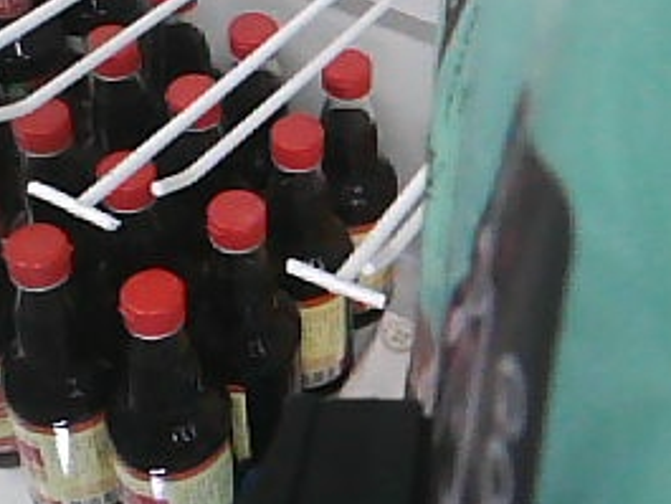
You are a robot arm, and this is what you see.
Which one is deeper in the image, the pouch located at (662, 39) or point (510, 13)?
Answer:
Point (510, 13).
Which one is deeper in the image, point (646, 135) or point (360, 165)?
Answer:
Point (360, 165).
Which one is deeper in the image, point (198, 287) or point (550, 502)?
Answer:
Point (198, 287).
Does point (401, 62) sit beyond the 63 in mark from the camera? True or false?
Answer:
False.
camera to point (211, 325) distance pls
Round it.
Answer:
Approx. 28 in.
Let me check the distance from point (550, 502) to the pouch located at (662, 39). Round it.
Answer:
Approx. 1 in.
